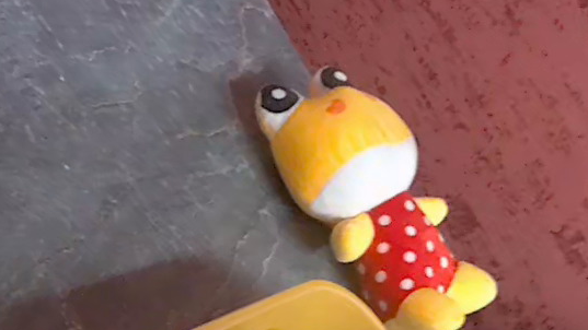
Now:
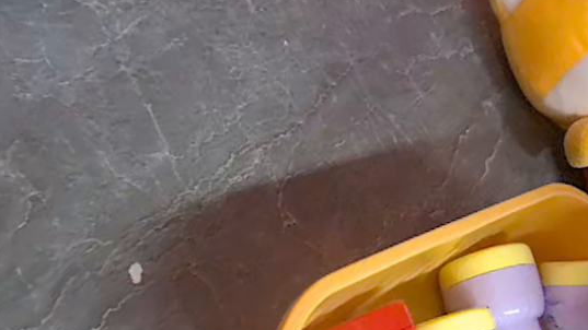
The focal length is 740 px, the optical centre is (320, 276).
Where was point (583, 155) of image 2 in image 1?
[346, 252]
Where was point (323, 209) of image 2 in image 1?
[107, 315]
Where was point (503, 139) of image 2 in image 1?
[279, 241]
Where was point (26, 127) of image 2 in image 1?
out of view
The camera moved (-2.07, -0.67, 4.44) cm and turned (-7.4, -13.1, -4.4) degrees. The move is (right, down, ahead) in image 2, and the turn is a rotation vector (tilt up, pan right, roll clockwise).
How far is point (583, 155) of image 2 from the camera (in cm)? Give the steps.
Same point in image 1: (346, 252)
Lens distortion: small, but non-square pixels can throw off triangulation
Estimated depth ≈ 44.7 cm
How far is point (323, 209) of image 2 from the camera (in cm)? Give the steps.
Same point in image 1: (107, 315)
Lens distortion: small
Corrected for the turn = (107, 315) rotated by (7.4, 13.1, 4.4) degrees = (283, 210)
Parallax in x = 283 - 323 = -40 px
Pixels from centre = 283 - 320 = -37 px
Depth = (focal length · move right - pixels from centre · move ahead) / parallax = (740 · (-2.07) - (-37) · 4.44) / (-40) = (-1531.8 - (-164.28)) / (-40) = -1367.52 / (-40) = 34.2 cm
